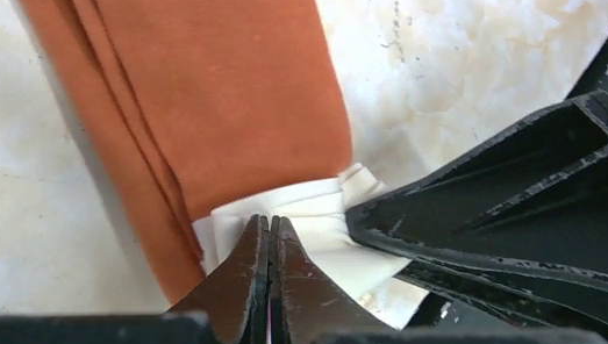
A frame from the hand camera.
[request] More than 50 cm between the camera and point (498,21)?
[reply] no
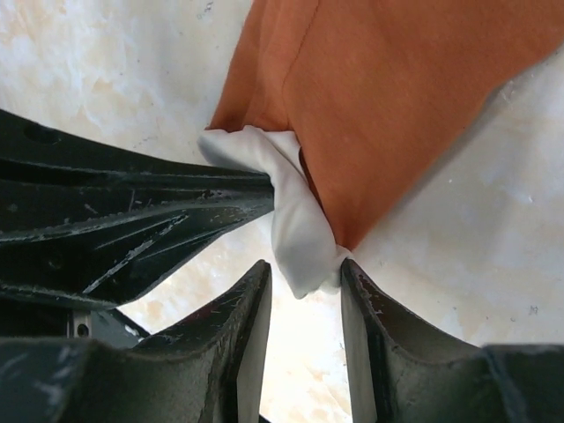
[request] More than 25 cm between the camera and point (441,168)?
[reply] no
